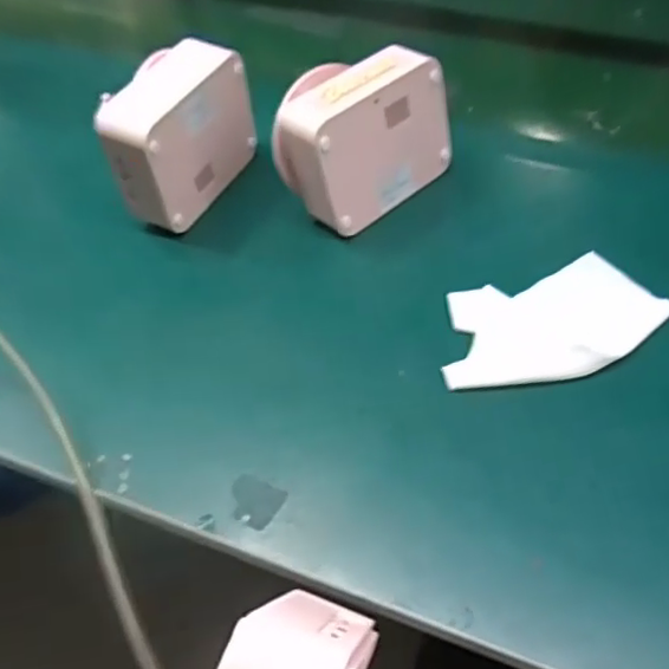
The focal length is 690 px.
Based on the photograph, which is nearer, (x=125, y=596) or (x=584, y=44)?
(x=125, y=596)

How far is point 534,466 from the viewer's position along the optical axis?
39.5cm

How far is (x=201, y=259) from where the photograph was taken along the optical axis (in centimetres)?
60.1

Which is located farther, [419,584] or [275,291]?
[275,291]

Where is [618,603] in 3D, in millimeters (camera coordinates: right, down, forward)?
(149, 142, 332)

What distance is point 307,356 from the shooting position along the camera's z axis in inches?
19.80

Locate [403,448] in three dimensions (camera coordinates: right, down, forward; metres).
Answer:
(0.045, 0.073, 0.434)

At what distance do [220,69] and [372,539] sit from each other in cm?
38.3

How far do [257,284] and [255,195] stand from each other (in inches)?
4.10

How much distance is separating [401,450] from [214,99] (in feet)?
1.05

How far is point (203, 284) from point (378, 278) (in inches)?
5.42

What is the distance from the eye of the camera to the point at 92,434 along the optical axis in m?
0.49

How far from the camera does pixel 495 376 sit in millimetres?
444

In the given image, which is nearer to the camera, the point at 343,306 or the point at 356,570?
the point at 356,570

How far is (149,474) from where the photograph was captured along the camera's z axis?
459 mm

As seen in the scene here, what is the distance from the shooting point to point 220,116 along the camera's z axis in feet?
1.98

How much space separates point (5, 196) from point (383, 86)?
37.4 cm

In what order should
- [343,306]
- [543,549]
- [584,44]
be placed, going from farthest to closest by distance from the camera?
[584,44]
[343,306]
[543,549]

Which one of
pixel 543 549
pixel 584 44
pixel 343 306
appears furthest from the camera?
pixel 584 44

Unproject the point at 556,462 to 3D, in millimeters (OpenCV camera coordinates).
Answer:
(132, 77, 391)

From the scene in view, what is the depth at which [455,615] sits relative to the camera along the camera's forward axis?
35.2 cm

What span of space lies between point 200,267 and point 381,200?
153 mm

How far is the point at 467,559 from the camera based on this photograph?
14.65 inches
